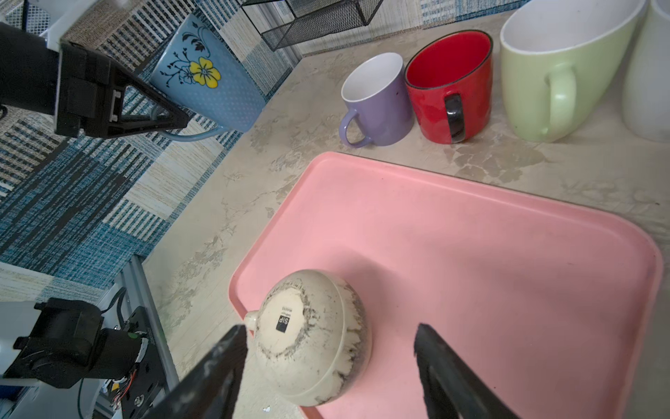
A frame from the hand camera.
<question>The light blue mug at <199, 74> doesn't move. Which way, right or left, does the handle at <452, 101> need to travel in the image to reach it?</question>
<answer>left</answer>
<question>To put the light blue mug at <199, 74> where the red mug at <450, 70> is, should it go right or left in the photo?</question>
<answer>right</answer>
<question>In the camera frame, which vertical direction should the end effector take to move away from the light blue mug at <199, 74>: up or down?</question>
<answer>down</answer>
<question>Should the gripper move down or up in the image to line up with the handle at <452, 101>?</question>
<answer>up</answer>
